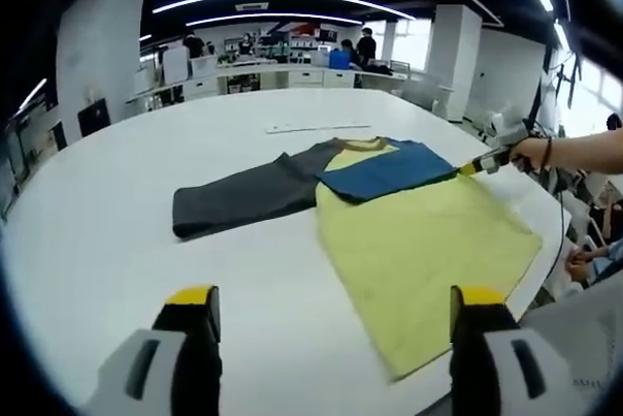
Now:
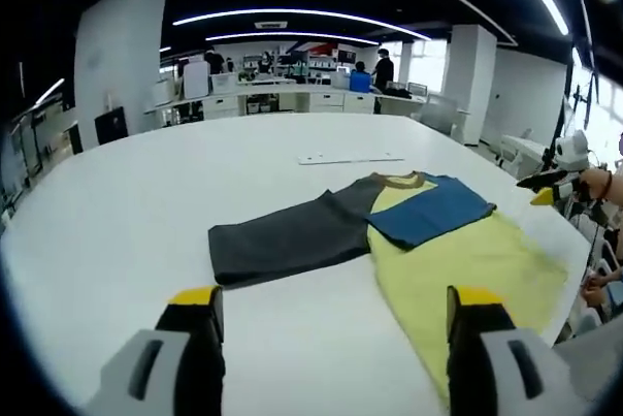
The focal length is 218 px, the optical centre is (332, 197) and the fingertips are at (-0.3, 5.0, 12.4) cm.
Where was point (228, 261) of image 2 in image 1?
[185, 215]
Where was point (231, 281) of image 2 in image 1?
[188, 232]
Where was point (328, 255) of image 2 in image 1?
[276, 207]
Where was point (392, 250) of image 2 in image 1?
[339, 204]
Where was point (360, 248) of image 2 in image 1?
[306, 200]
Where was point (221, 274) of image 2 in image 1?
[178, 225]
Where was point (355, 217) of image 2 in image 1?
[307, 175]
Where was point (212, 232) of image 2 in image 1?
[177, 194]
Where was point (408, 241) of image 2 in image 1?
[356, 195]
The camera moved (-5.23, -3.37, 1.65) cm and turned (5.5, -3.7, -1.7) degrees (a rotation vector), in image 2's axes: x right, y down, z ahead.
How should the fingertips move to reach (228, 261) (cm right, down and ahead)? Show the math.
In image 1: (185, 215)
Lens distortion: too large to triangulate
Depth by eye ≈ 23.6 cm
Right of the camera ≈ -12.8 cm
Down from the camera ≈ 7.9 cm
Offset = (right, down, depth) − fingertips = (-12.8, 7.9, 23.6) − (-0.3, 5.0, 12.4) = (-12.5, 2.9, 11.2) cm
Between the fingers? no
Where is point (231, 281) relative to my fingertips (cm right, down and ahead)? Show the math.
In image 1: (188, 232)
Lens distortion: too large to triangulate
Depth by eye ≈ 21.9 cm
Right of the camera ≈ -11.7 cm
Down from the camera ≈ 9.7 cm
Offset = (right, down, depth) − fingertips = (-11.7, 9.7, 21.9) − (-0.3, 5.0, 12.4) = (-11.4, 4.7, 9.5) cm
Between the fingers? no
